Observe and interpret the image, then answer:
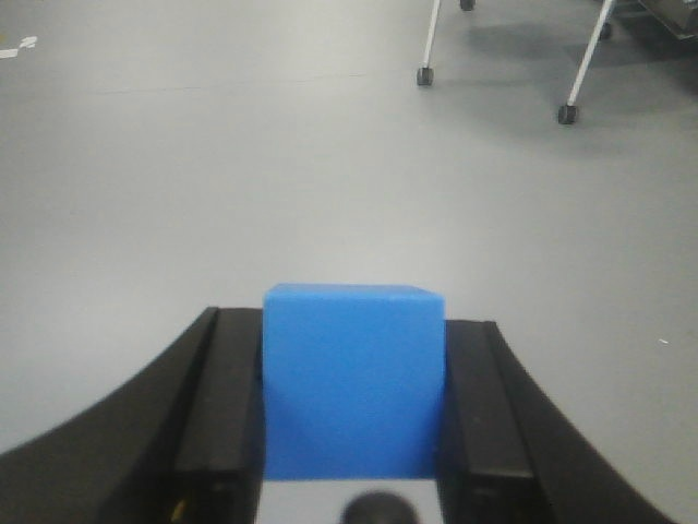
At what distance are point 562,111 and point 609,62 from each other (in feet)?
1.202

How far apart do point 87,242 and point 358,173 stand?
727mm

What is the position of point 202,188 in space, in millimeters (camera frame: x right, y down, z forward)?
(-365, -137, 1469)

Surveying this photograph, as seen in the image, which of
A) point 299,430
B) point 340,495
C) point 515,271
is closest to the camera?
point 299,430

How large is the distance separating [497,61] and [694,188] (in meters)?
0.710

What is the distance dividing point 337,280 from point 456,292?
282 millimetres

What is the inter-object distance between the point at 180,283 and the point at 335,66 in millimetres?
930

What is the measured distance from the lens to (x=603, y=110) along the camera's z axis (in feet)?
5.369

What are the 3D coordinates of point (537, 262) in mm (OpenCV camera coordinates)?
(489, 59, 1309)

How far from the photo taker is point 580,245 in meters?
1.336

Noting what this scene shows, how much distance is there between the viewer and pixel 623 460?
103.5 centimetres

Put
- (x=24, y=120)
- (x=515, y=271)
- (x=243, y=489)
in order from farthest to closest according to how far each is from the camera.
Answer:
1. (x=24, y=120)
2. (x=515, y=271)
3. (x=243, y=489)

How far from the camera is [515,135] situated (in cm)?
157.8

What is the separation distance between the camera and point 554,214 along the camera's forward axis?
4.583ft

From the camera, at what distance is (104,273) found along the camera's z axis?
130.1 centimetres

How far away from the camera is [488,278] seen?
1.283m

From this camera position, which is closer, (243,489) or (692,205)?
(243,489)

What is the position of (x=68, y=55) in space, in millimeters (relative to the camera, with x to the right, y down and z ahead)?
(-918, -629, 1857)

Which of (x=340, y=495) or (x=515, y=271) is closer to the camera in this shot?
(x=340, y=495)

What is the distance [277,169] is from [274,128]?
0.176m

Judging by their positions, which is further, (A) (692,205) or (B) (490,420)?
(A) (692,205)

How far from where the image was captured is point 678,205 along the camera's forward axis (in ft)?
4.616

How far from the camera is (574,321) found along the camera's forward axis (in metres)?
1.211
